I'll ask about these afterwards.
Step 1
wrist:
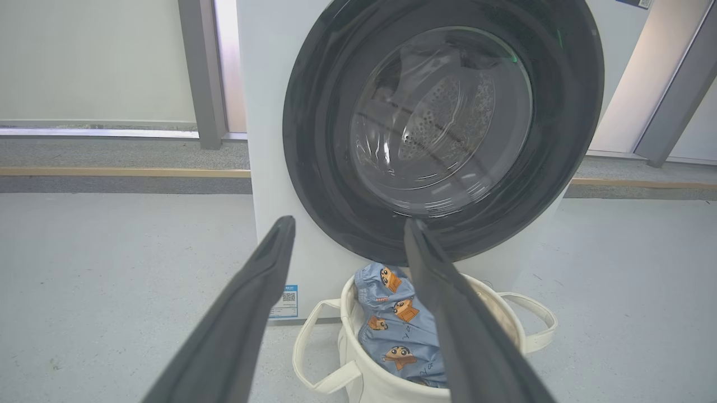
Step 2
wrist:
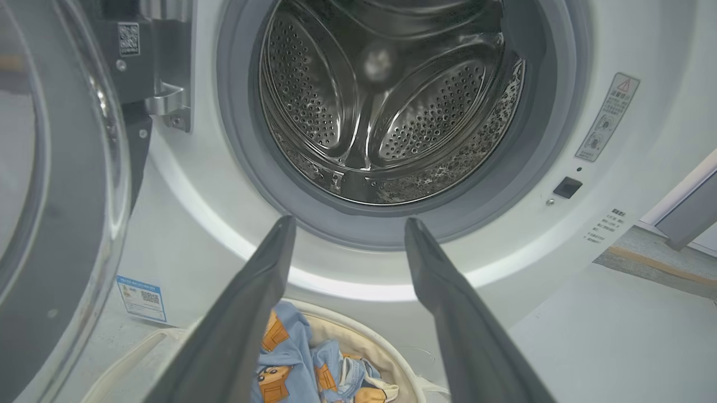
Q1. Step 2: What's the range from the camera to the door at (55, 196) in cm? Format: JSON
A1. {"result_cm": 15.5}

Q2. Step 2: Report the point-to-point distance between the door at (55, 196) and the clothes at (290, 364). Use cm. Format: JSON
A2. {"result_cm": 27.0}

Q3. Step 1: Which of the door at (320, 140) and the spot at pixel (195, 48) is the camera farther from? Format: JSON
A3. {"result": "spot at pixel (195, 48)"}

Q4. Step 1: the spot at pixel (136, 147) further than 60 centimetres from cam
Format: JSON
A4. {"result": true}

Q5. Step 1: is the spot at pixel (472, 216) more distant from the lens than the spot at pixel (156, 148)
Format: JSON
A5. {"result": false}

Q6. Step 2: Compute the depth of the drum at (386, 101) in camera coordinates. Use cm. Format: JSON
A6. {"result_cm": 56.2}

